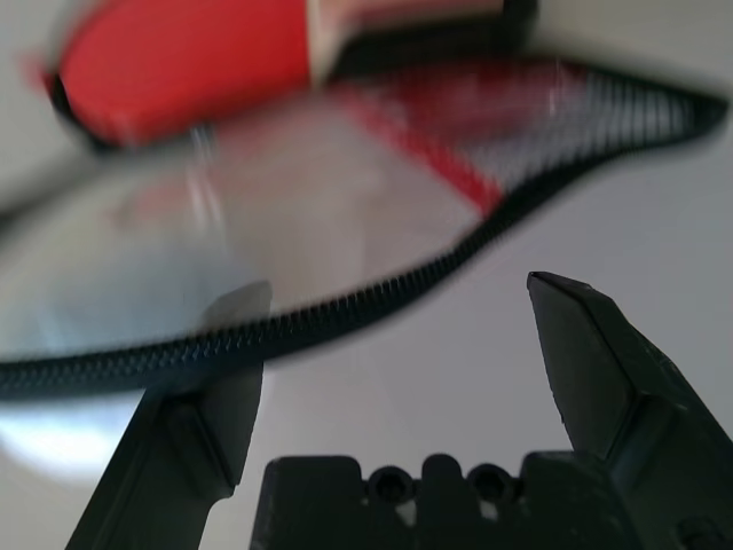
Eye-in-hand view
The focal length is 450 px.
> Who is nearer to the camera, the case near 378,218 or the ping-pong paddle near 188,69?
The case is in front.
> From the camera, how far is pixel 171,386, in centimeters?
Close to 8.1 cm.
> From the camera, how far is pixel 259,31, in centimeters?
Roughly 28.2 cm.
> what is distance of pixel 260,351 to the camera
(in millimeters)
Somewhere near 92 mm.
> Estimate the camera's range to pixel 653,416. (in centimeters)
About 7.0 cm from the camera.
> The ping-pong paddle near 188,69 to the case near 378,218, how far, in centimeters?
Best guess: 16.4 cm.
